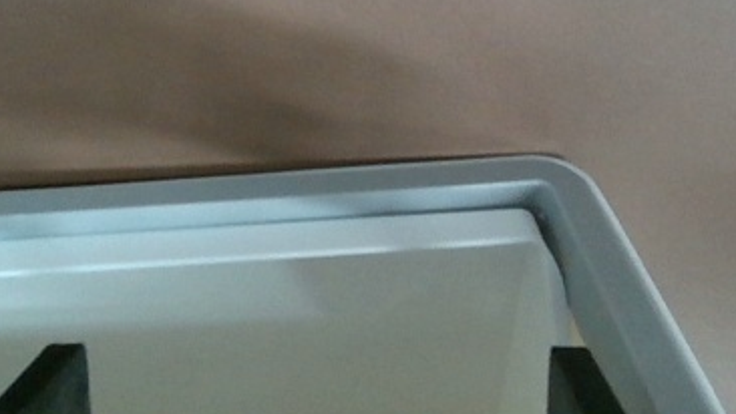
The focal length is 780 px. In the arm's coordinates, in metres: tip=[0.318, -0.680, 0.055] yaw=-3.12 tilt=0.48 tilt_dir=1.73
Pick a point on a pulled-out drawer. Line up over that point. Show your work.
Pulled-out drawer: pixel (324, 189)
Where the gripper would land: (319, 391)
Gap right in the image ≈ 0.003 m
Gap up in the image ≈ 0.011 m
Image right, in the arm's axes = (cos(yaw), sin(yaw)) = (cos(-3.12), sin(-3.12)) = (-1.000, -0.022)
Image up, in the arm's axes = (-sin(yaw), cos(yaw)) = (0.022, -1.000)
Move = gap right × image right + gap up × image up = 0.003 × (-1.000, -0.022) + 0.011 × (0.022, -1.000) = (-0.003, -0.011) m
Target = tip + move = (0.318, -0.680) + (-0.003, -0.011) = (0.315, -0.691) m
Length of the move = √((-0.003)² + (-0.011)²) = 0.011 m
Lined up already (within 0.02 m)? 0.011 < 0.02, so yes
